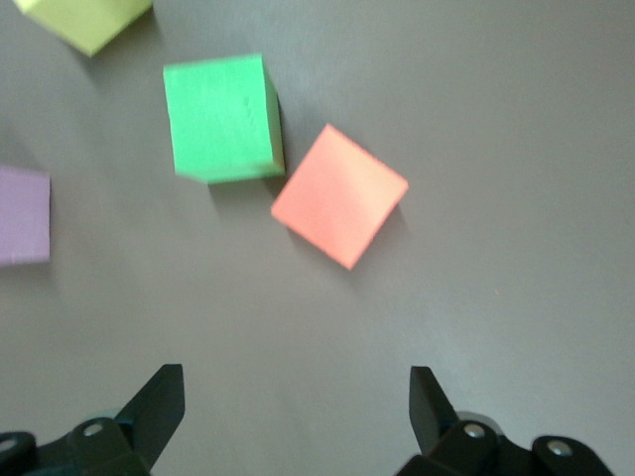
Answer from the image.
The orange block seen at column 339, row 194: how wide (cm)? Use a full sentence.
The orange block seen at column 339, row 194 is approximately 6.1 cm in width.
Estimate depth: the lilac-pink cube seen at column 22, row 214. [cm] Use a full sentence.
From the lens, the lilac-pink cube seen at column 22, row 214 is about 26.5 cm away.
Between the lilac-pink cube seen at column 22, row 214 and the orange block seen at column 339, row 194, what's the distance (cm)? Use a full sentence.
distance from the lilac-pink cube seen at column 22, row 214 to the orange block seen at column 339, row 194 is roughly 22.2 cm
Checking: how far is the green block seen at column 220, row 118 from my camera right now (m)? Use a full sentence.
The green block seen at column 220, row 118 lies at roughly 0.228 m from the camera.
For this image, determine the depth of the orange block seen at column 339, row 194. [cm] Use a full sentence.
Measured from the camera, the orange block seen at column 339, row 194 is 22.9 cm away.
